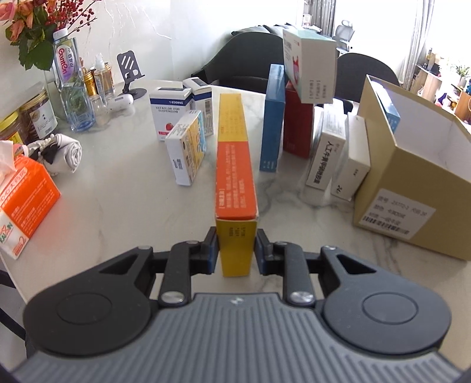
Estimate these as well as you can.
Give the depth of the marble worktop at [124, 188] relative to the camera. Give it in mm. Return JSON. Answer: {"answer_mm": 274}
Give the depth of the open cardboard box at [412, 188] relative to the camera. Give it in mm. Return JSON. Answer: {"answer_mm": 168}
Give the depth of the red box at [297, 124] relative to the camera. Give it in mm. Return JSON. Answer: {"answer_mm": 292}
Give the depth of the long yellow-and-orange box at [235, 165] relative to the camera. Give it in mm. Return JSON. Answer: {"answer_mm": 149}
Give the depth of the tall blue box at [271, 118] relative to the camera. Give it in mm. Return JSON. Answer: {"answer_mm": 246}
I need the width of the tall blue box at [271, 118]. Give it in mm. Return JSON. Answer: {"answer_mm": 23}
